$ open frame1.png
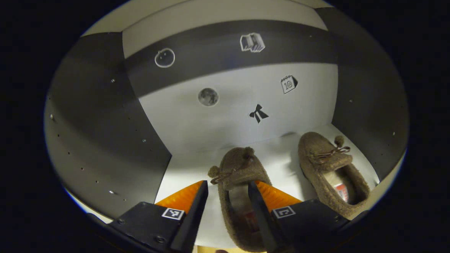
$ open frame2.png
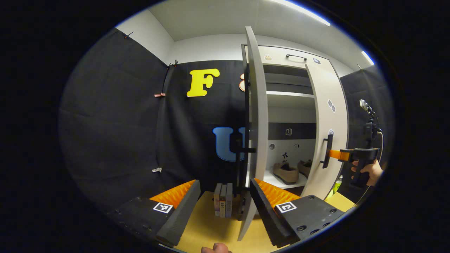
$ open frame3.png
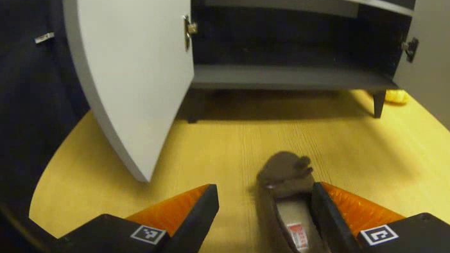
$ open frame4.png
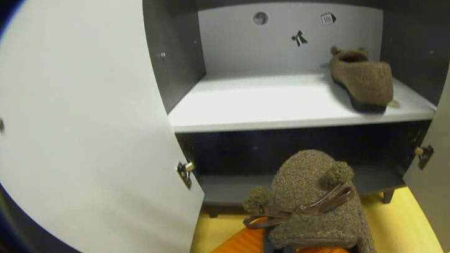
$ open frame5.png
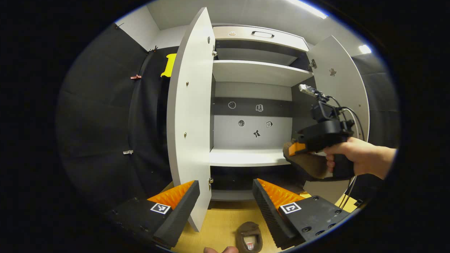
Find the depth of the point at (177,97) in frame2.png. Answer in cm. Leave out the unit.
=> 89.3
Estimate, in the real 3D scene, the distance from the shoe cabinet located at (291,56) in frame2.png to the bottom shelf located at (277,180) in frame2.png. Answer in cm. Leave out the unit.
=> 70.2
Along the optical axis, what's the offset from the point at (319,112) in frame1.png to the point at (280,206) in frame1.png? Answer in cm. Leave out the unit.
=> -18.5
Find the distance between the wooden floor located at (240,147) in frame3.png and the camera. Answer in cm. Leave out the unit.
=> 39.9
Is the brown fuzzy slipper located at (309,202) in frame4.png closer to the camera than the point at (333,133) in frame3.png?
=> Yes.
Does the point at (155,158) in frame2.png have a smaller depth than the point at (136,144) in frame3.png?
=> No.
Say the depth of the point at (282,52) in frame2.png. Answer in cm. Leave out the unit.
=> 38.2
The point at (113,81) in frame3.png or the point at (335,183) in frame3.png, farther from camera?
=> point at (335,183) in frame3.png
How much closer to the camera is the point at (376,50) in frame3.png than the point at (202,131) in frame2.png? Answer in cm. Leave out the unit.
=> 49.6
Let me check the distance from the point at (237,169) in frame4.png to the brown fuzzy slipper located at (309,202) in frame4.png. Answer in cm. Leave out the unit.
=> 35.3
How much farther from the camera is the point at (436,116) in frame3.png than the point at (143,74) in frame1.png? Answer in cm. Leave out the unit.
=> 4.1
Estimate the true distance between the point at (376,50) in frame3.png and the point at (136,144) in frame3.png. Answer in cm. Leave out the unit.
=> 56.7
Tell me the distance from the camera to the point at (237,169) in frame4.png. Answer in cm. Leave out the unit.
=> 45.6
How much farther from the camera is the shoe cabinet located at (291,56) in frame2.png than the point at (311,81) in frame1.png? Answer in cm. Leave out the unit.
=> 16.2
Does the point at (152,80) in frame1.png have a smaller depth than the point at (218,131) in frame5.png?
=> Yes.
